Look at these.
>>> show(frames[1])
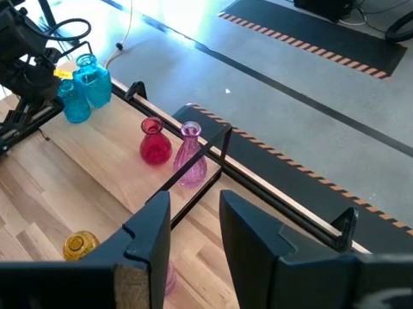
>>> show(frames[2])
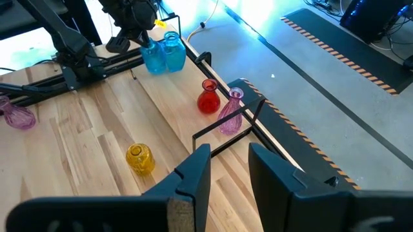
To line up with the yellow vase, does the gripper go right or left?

left

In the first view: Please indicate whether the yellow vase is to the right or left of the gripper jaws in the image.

left

